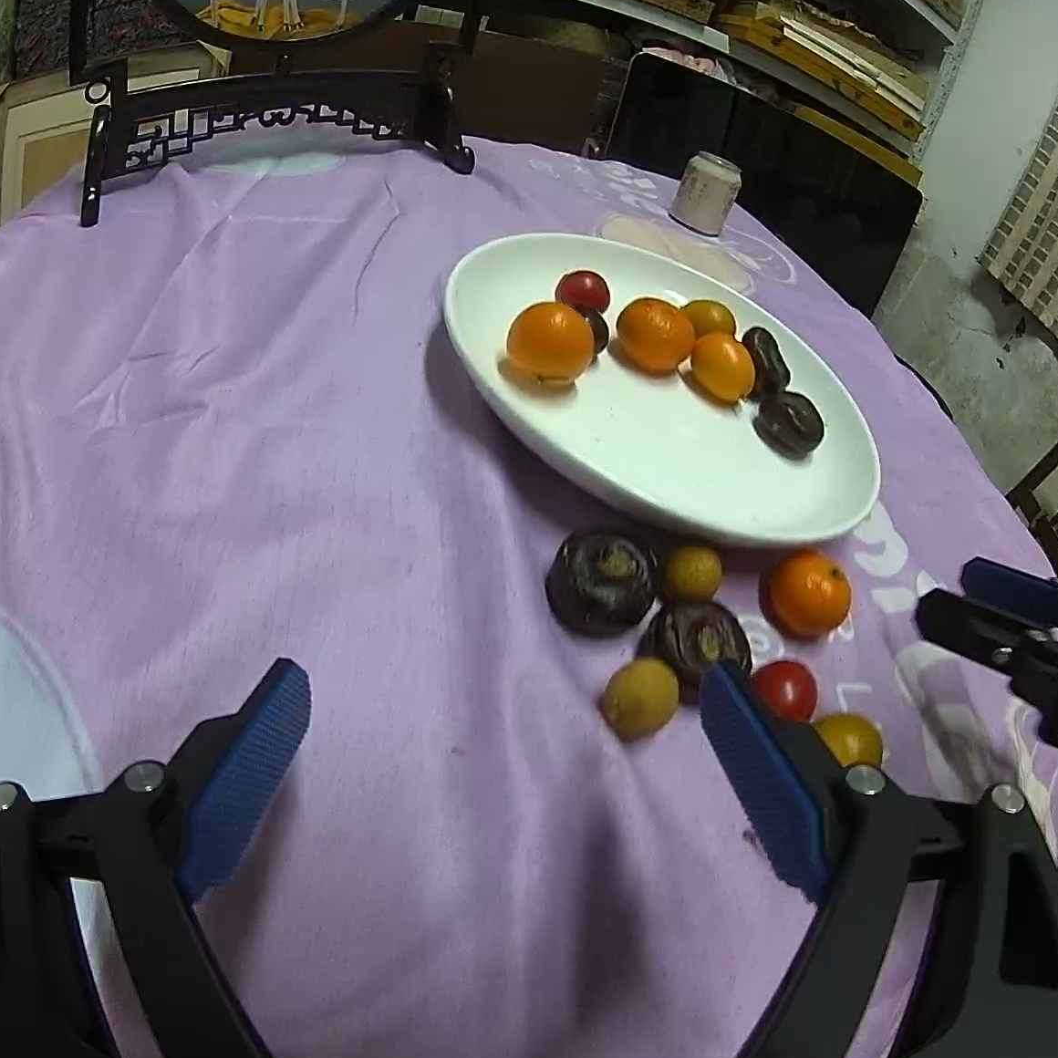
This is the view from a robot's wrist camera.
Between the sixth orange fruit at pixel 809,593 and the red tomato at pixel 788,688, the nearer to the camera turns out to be the red tomato.
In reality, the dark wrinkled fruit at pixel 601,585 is 41 millimeters wide.
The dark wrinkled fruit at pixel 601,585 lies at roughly 188 millimeters from the camera.
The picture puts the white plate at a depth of 262 millimeters.
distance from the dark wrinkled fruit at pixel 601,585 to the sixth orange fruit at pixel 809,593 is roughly 94 millimeters
